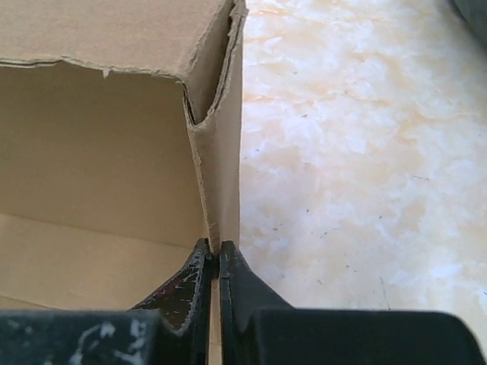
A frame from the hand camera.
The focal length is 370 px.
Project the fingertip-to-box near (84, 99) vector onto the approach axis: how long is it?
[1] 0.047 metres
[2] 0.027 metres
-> [2] 0.027 metres
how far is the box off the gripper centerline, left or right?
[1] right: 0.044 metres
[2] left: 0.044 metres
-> [2] left: 0.044 metres
